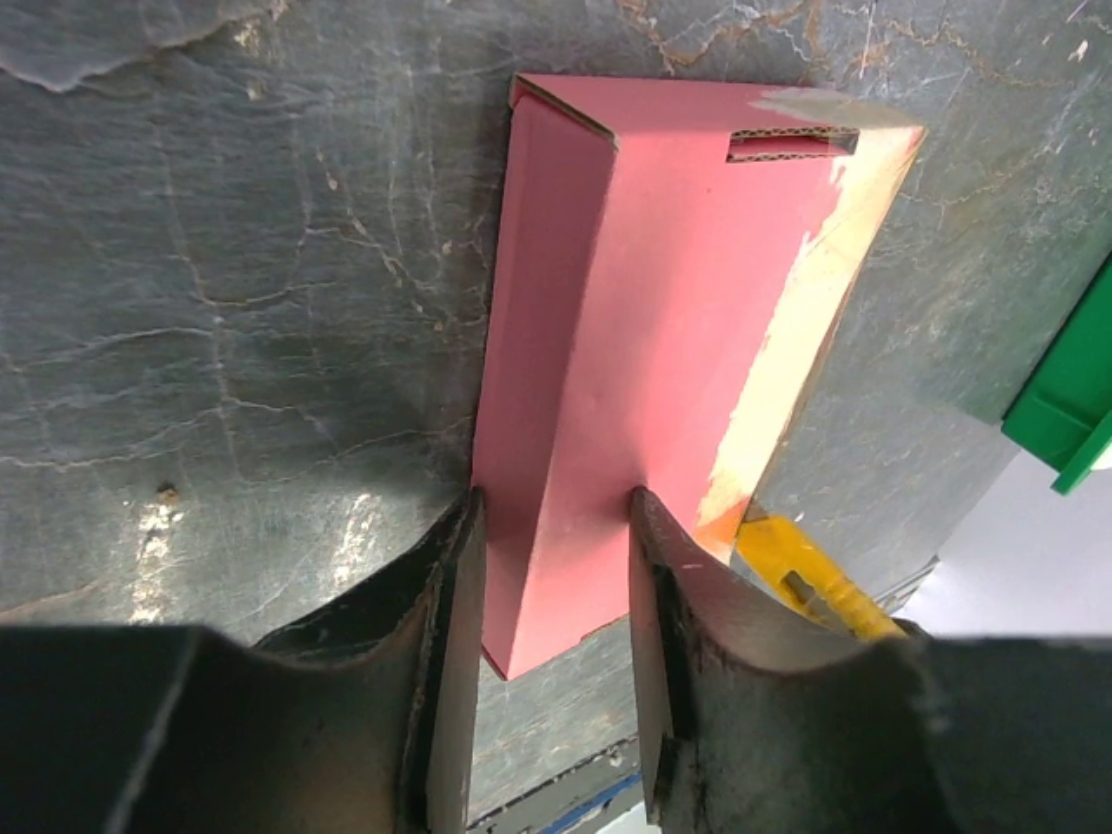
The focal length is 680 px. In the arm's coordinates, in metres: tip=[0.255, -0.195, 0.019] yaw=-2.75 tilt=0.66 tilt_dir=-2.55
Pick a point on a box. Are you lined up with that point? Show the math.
Box: at (688, 221)
Spot straight below the gripper: (555, 507)
Error right in the picture ≈ 0.017 m
Error up in the picture ≈ 0.068 m
Picture right, in the arm's axes = (cos(yaw), sin(yaw)) = (cos(-2.75), sin(-2.75)) = (-0.924, -0.382)
Picture up, in the arm's axes = (-sin(yaw), cos(yaw)) = (0.382, -0.924)
Move = error right × picture right + error up × picture up = 0.017 × (-0.924, -0.382) + 0.068 × (0.382, -0.924) = (0.010, -0.069) m
New position = tip + move = (0.255, -0.195) + (0.010, -0.069) = (0.265, -0.264) m
Distance to move = √(0.010² + (-0.069)²) = 0.070 m
Lined up (within 0.02 m)? 0.070 ≥ 0.02, so no
